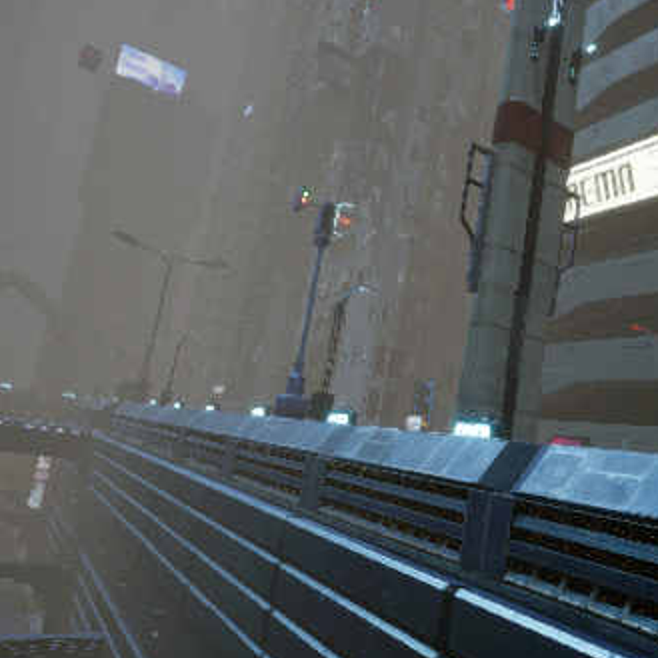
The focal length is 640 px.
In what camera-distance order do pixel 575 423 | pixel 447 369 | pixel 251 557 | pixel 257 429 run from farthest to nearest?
1. pixel 447 369
2. pixel 575 423
3. pixel 257 429
4. pixel 251 557

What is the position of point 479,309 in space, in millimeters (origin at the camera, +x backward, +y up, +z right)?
(-14156, 448, 3440)

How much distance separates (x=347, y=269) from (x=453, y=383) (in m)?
11.9

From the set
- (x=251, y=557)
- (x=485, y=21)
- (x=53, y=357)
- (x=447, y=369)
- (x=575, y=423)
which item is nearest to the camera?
(x=251, y=557)

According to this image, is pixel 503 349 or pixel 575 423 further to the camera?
pixel 575 423

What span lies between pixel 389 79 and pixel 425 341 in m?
20.8

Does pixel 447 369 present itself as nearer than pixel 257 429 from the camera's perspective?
No

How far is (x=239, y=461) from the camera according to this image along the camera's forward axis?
19019mm

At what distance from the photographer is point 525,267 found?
47.4 ft

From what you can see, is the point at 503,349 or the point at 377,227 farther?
the point at 377,227

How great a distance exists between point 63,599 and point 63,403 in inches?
1342

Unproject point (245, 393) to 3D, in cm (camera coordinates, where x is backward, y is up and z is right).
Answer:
(-5659, -555, -681)

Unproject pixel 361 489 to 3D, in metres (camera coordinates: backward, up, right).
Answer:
(-12.79, -3.21, 0.70)

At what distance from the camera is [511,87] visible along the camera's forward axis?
49.2 ft

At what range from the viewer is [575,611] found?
286 inches

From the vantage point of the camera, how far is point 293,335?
56344 millimetres

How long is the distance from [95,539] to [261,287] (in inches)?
1108

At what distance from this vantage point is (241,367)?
57638 millimetres

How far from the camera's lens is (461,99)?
4980 cm

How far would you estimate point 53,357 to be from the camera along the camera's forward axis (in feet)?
279

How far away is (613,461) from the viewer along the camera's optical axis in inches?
307

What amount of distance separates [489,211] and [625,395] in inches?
444

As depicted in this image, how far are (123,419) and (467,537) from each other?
31.1 meters
